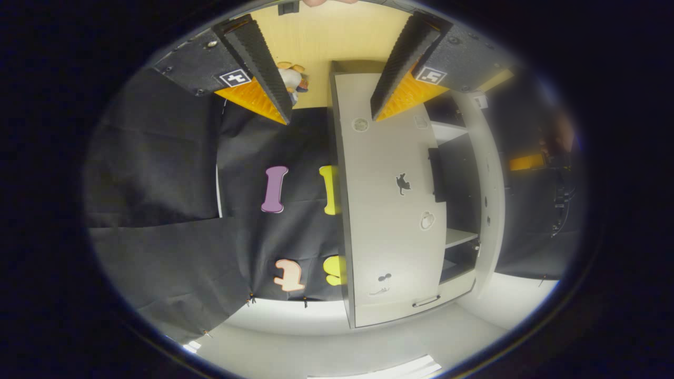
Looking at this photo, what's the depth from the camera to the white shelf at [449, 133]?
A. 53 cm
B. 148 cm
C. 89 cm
A

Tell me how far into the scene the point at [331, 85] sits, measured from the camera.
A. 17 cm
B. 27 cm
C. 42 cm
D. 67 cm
C

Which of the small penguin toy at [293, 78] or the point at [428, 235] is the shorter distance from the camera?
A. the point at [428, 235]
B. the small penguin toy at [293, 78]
A

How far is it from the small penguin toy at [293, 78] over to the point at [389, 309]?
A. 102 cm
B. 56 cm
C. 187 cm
A

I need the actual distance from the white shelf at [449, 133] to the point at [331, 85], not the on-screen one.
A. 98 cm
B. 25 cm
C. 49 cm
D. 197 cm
C

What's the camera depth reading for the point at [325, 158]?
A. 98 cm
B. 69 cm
A

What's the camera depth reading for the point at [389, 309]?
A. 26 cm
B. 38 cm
B

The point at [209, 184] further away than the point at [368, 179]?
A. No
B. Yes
B

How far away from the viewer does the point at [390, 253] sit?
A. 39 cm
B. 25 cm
A

